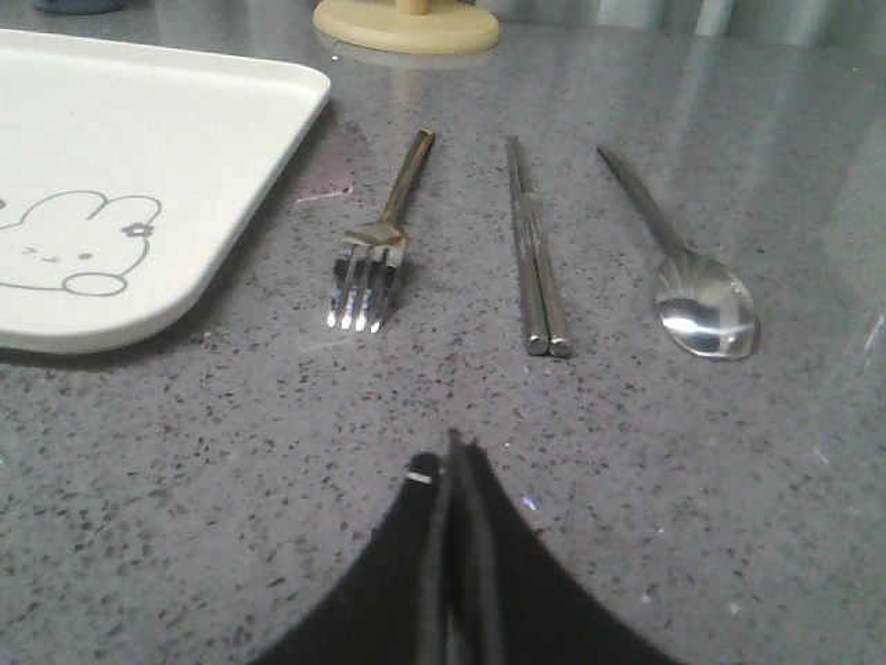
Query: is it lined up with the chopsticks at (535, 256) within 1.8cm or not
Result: No
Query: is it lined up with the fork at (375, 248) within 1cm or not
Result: No
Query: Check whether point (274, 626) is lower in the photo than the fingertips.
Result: Yes.
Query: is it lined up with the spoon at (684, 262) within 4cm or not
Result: No
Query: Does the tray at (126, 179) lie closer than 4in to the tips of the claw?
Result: No
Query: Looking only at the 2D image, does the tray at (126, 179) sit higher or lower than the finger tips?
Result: The tray at (126, 179) is higher in the 2D image.
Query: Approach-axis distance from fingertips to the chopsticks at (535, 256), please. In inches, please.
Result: Approximately 6.3in.
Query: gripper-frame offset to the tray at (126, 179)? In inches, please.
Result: You'd move 5.4in left, 0.9in up and 7.7in forward.
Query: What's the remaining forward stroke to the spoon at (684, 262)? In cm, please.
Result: 16.0cm in the pointing direction.
